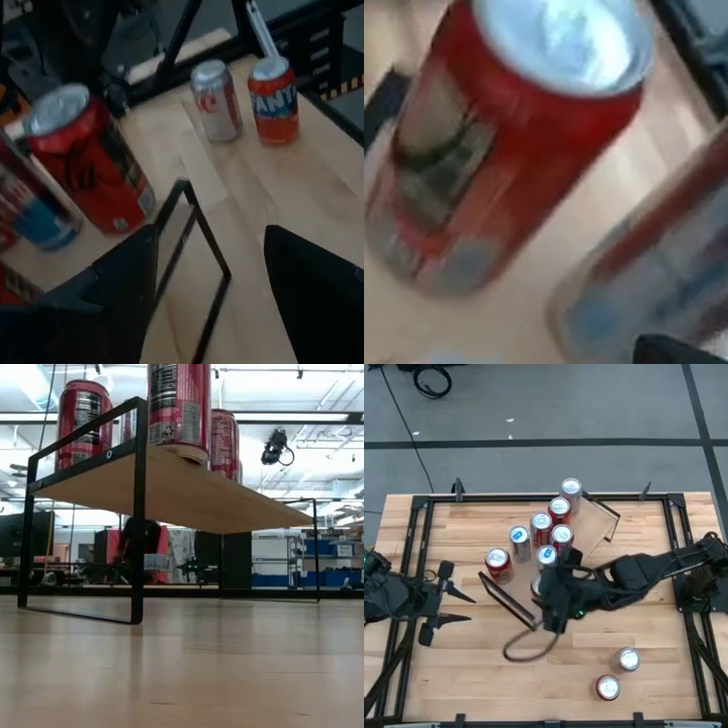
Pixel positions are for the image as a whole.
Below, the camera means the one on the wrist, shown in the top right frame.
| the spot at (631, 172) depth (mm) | 581 |
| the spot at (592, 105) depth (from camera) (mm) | 227 |
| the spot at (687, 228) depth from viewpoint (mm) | 245 |
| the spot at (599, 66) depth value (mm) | 229 |
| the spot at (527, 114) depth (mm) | 223 |
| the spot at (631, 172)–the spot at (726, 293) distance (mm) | 334 |
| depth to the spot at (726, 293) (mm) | 249 |
